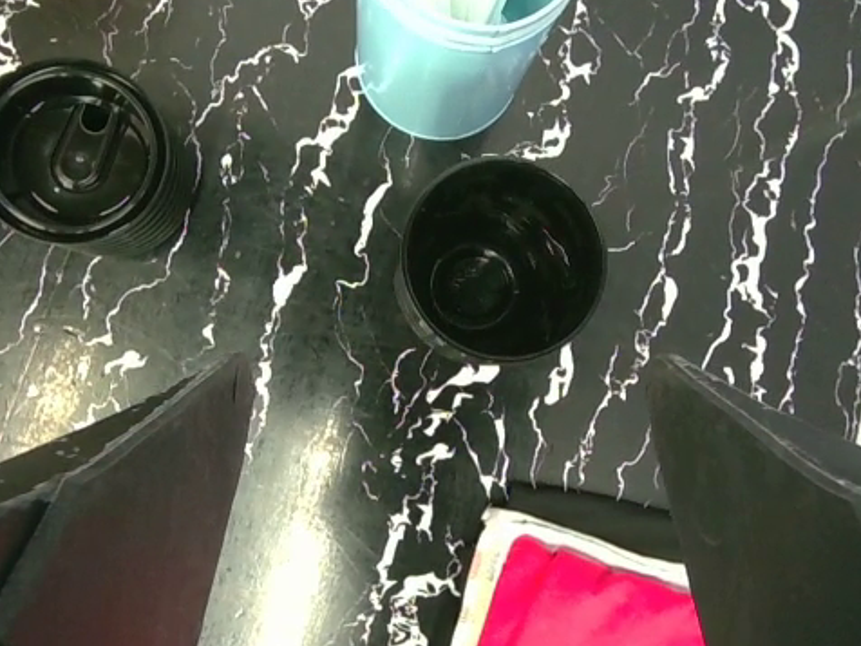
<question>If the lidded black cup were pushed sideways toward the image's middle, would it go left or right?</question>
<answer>right</answer>
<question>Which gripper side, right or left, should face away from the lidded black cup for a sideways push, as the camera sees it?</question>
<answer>right</answer>
